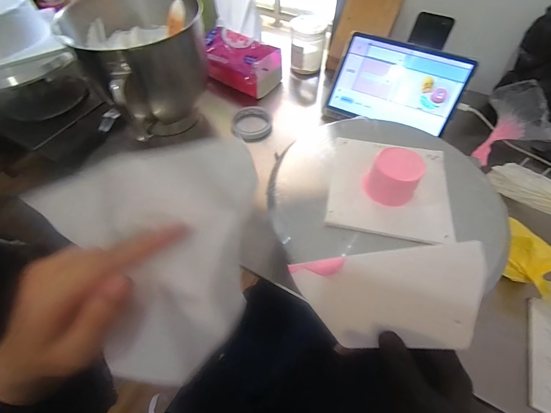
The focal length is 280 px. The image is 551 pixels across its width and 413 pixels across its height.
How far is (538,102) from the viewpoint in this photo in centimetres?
51.1

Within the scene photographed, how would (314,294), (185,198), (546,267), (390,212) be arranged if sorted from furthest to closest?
(546,267)
(390,212)
(314,294)
(185,198)

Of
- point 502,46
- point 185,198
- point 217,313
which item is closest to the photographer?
point 185,198

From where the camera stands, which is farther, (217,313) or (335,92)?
(335,92)

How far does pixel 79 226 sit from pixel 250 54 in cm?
61.8

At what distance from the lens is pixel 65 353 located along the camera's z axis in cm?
17.0

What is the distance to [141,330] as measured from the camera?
0.21 metres

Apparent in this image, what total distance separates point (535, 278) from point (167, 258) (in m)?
0.50

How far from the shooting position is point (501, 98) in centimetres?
54.9

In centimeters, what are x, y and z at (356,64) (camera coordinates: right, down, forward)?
(17.6, -30.7, 59.4)

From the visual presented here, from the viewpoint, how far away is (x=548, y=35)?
0.51 metres

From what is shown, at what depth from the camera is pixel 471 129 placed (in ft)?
2.19

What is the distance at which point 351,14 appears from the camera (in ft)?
2.24

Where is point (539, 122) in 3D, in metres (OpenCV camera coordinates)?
(0.492, -0.157, 0.514)

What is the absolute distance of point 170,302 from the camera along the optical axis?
218 mm

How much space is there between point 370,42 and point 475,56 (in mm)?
265

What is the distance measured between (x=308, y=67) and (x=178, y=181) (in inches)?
27.59

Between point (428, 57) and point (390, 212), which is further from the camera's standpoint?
point (428, 57)

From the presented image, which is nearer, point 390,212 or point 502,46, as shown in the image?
point 390,212

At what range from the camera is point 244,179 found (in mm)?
221

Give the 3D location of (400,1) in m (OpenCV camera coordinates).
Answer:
(0.288, -0.472, 0.633)

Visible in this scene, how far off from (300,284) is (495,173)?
50.3cm

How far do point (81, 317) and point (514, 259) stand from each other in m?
0.55
